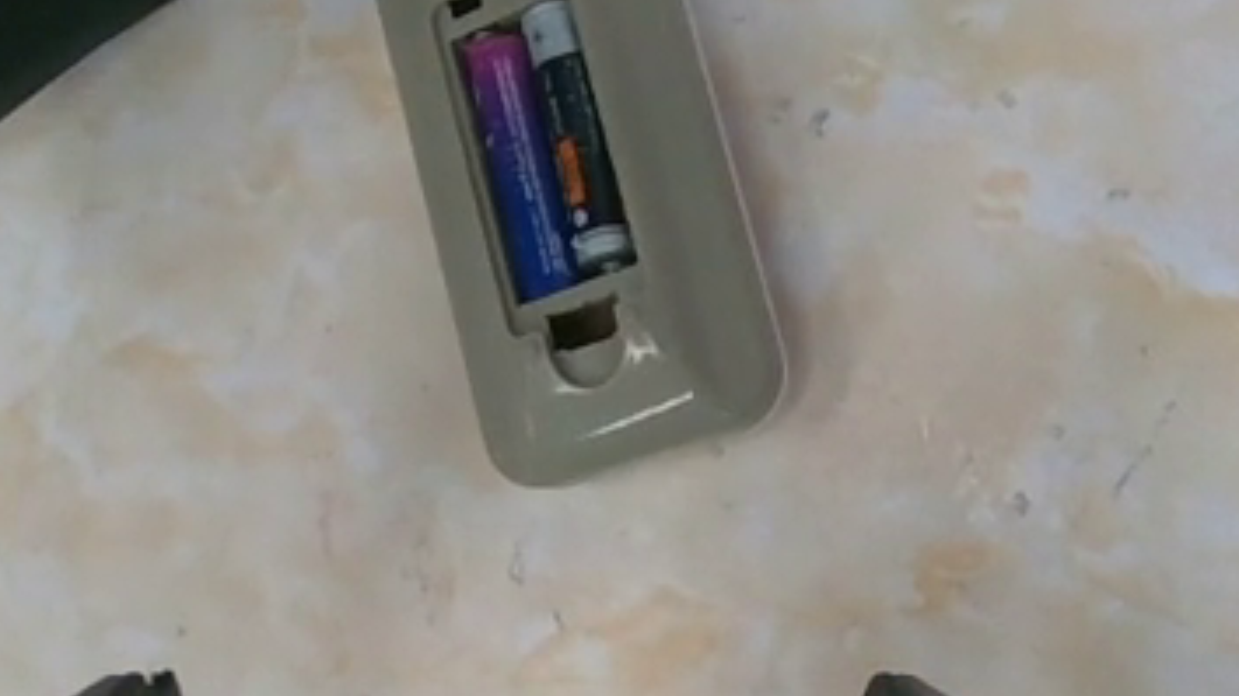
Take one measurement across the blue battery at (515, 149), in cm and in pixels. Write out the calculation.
True size ≈ 4.3 cm
Endpoints: (490, 36), (548, 296)
Size in the image = √((548 - 490)² + (296 - 36)²) = 266 px
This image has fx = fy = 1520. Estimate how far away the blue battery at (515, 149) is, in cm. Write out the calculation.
Depth = focal length × true size / size in the image = 1520 × 4.3 / 266 = 24.6 cm
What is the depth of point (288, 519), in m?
0.278
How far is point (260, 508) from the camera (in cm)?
28.1
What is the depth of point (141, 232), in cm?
29.2
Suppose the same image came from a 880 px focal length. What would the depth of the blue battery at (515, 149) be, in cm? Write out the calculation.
Depth = focal length × true size / size in the image = 880 × 4.3 / 266 = 14.2 cm
